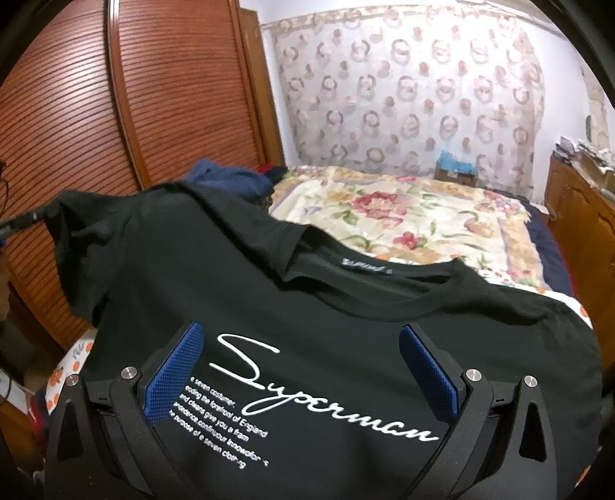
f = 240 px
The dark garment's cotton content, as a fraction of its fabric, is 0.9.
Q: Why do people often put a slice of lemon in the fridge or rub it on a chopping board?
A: Lemon helps to reduce lingering food smells.
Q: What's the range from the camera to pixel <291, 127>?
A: Pixel <291, 127> lies at roughly 2025mm from the camera.
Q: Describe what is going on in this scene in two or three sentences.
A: A dark T-shirt with white lettering is spread out in front of the camera in a bedroom, and another gripper seems to be reaching in from the left to hold its sleeve. Behind it is a bed with a floral cover, with wooden furniture on both sides of the room.
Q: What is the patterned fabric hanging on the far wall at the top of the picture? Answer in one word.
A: Curtain
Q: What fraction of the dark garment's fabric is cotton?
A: 0.9 of the fabric
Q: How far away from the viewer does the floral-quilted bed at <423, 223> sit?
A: The camera sees the floral-quilted bed at <423, 223> at a depth of 829mm.
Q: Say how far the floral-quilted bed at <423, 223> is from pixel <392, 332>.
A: Taking depth into account, the floral-quilted bed at <423, 223> and pixel <392, 332> are 766mm apart.
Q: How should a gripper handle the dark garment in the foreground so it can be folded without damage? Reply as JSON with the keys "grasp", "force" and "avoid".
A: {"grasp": "pinch the fabric at the shoulders or hem", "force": "light but firm enough not to slip", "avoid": "stretching the collar or scraping the print"}
